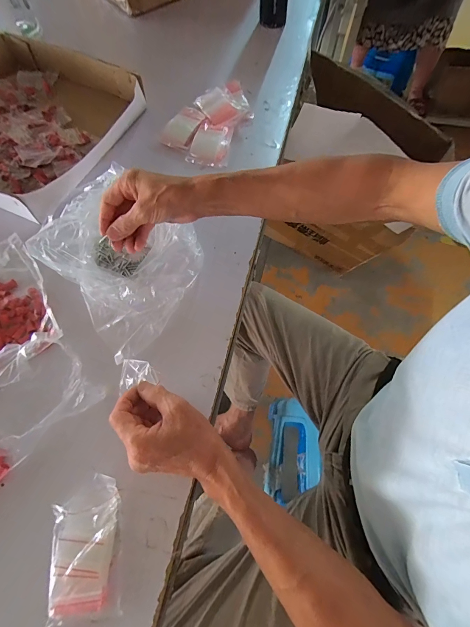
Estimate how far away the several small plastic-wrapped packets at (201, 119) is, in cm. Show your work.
Opposite edges: (239, 83), (187, 160)
True span ≈ 18.1 cm
Apparent span = √((239 − 187)² + (160 − 83)²) = 93 px
Focal length ≈ 300 px
Depth = focal length × true span ÷ apparent span = 300 × 18.1 ÷ 93 = 58.4 cm
